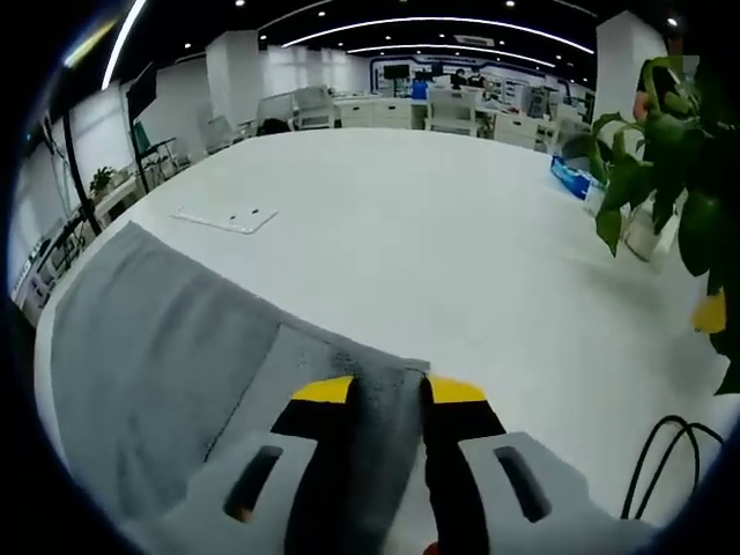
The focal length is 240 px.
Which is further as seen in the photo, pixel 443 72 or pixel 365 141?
pixel 443 72

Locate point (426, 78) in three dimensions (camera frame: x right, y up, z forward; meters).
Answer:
(0.950, 4.200, 4.020)

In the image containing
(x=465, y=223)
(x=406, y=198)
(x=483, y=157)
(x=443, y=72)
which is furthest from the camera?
(x=443, y=72)

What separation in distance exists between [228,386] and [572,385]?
226 millimetres

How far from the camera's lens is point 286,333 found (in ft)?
0.493

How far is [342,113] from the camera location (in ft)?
7.352

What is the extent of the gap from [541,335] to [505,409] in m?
0.065

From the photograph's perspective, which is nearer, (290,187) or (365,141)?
(290,187)

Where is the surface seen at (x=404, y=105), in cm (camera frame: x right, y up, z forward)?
(21.2, 160.8, 197.6)

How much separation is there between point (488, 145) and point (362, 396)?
2.205 ft

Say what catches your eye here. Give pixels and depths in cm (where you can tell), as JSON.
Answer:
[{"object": "potted plant", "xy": [659, 139]}, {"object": "white card", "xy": [226, 217], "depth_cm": 28.8}, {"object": "towel", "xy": [150, 347]}]

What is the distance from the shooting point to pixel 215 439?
0.093 metres

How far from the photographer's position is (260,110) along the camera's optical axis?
209.0 centimetres

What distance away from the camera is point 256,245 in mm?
235

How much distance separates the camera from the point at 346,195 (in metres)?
0.308

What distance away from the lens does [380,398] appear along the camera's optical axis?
0.378ft

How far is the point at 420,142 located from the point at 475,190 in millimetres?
297

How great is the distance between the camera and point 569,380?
0.377ft
